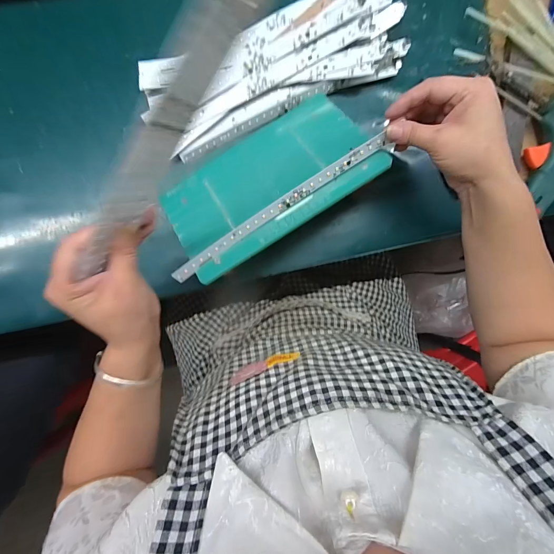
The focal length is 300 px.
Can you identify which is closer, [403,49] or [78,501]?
[78,501]

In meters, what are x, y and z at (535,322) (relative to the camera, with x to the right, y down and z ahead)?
(0.266, 0.047, 0.313)

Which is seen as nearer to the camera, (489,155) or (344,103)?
(489,155)

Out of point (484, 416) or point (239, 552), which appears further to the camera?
point (484, 416)

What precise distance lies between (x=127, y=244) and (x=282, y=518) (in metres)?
0.22

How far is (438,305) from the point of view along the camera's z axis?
79.7 centimetres

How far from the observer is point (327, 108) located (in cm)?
36.3

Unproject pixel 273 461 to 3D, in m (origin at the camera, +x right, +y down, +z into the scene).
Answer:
(-0.003, 0.123, 0.203)

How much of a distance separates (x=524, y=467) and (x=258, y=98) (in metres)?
0.42

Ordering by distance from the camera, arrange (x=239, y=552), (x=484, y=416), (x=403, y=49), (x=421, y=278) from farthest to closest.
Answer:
1. (x=421, y=278)
2. (x=403, y=49)
3. (x=484, y=416)
4. (x=239, y=552)

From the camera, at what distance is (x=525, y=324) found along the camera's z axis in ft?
1.06

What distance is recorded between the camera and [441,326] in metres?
0.76

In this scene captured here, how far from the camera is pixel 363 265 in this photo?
545 millimetres

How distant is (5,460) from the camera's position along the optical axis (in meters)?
0.61

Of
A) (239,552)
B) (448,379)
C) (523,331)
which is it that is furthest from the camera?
(523,331)

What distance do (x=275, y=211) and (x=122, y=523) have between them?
0.28m

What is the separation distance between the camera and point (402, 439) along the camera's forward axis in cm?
21.5

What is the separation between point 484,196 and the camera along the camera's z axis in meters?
0.29

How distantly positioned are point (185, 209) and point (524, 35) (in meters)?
0.45

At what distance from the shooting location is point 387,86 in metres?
0.39

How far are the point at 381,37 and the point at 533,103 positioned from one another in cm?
20.2

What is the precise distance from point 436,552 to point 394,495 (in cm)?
3.4

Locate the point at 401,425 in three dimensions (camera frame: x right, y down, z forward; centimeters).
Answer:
(9.3, 11.1, 22.7)
